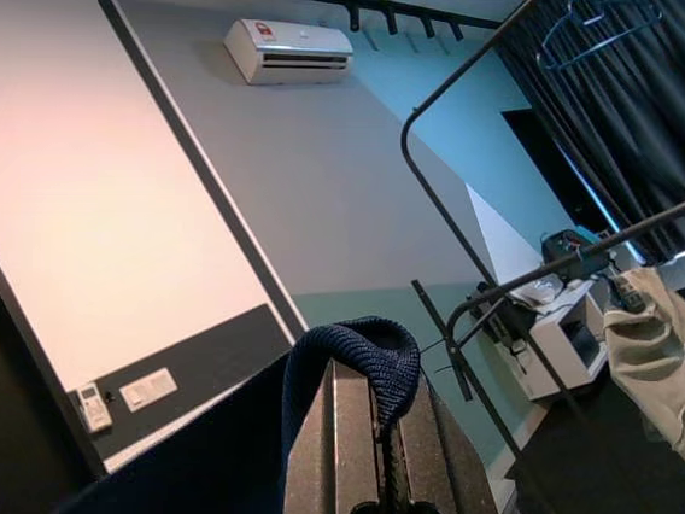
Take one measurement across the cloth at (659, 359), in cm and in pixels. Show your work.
Actual size ≈ 26.4 cm
Opposite edges: (659, 275), (659, 430)
Apparent size = 430 - 275 = 155 px
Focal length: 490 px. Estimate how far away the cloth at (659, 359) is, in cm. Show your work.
Depth = focal length * actual size / apparent size = 490 * 26.4 / 155 = 83.5 cm
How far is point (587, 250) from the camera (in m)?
0.821
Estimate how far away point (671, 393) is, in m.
0.819
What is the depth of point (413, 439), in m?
0.077
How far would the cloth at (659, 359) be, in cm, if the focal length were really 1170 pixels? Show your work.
Depth = focal length * actual size / apparent size = 1170 * 26.4 / 155 = 199.3 cm
